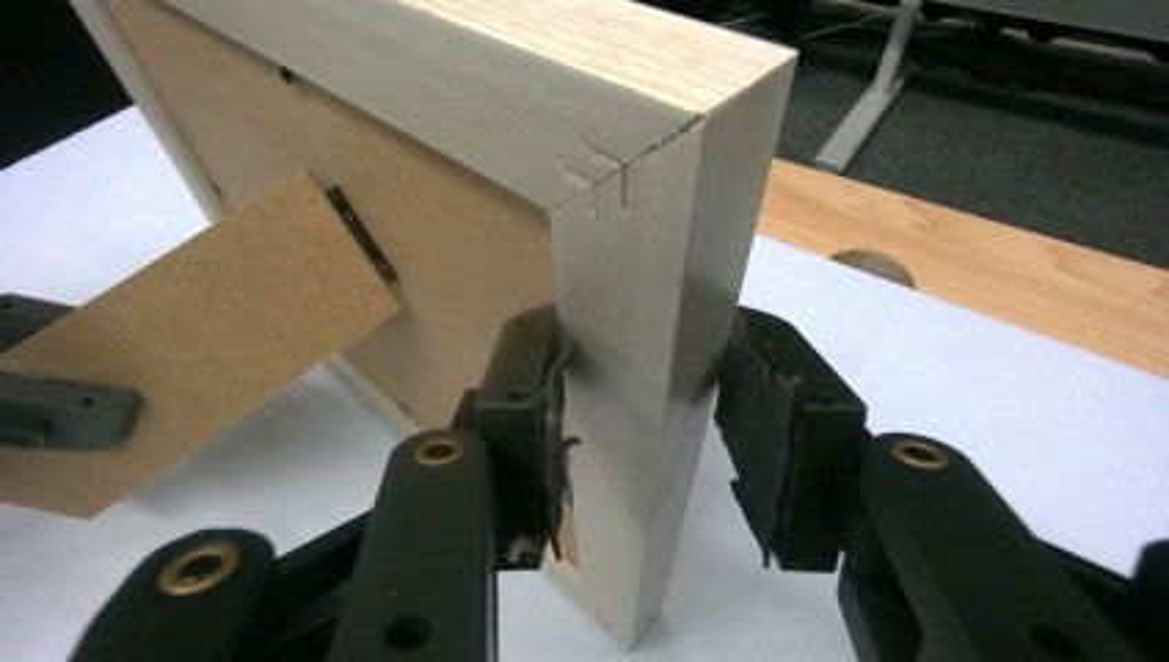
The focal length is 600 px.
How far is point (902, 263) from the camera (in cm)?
34.2
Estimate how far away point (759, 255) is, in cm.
32.6
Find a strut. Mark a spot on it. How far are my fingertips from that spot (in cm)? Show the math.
Where the fingertips would meet: pixel (630, 365), depth ≈ 11.2 cm
Strut: pixel (208, 332), depth ≈ 18.9 cm
Ahead = object depth - fingertip depth = 18.9 - 11.2 = 7.7 cm
Right of the fingertips ≈ -12.8 cm
Down from the fingertips ≈ -0.6 cm
Straight-line distance = sqrt(ahead^2 + right^2 + down^2) = sqrt(7.7^2 + (-12.8)^2 + (-0.6)^2) = 14.9 cm
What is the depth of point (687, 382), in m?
0.092
